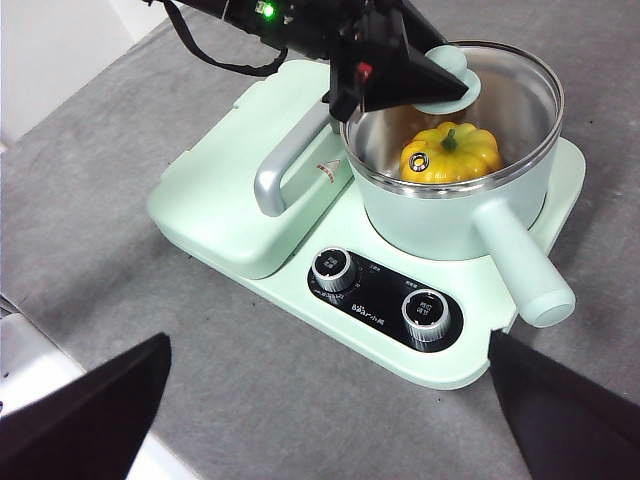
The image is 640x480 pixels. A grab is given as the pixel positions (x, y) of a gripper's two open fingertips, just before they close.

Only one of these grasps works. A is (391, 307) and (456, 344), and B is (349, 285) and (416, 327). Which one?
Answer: A

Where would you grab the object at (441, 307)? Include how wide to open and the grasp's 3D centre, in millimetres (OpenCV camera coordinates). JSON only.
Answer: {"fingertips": [[390, 324], [466, 313]], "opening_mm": 55, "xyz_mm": [73, 59, 332]}

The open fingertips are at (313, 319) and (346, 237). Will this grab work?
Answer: No

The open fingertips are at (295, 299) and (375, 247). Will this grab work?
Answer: No

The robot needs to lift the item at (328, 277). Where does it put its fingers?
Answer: [[309, 292], [360, 254]]

